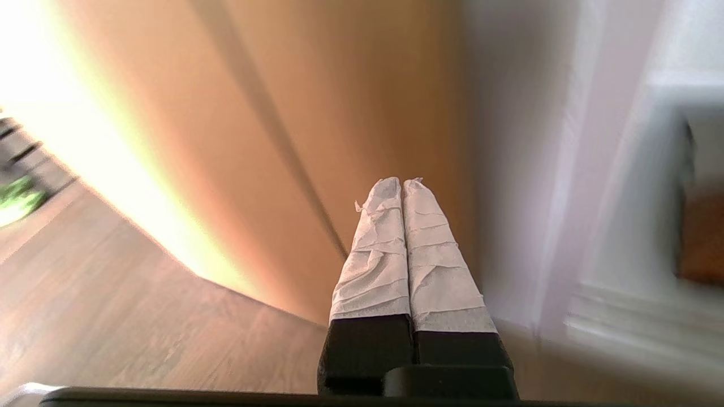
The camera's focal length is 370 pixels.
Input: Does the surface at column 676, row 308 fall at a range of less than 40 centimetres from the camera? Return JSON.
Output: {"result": false}
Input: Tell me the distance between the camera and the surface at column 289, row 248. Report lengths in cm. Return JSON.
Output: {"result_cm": 55.7}
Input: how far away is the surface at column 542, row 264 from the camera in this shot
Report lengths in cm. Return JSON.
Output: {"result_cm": 48.0}
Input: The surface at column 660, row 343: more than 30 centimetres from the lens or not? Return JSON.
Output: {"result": true}
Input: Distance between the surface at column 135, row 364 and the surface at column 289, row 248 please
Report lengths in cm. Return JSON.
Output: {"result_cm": 63.7}
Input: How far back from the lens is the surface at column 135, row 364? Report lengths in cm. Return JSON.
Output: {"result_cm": 88.6}
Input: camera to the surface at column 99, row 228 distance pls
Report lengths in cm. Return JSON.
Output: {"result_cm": 132.3}
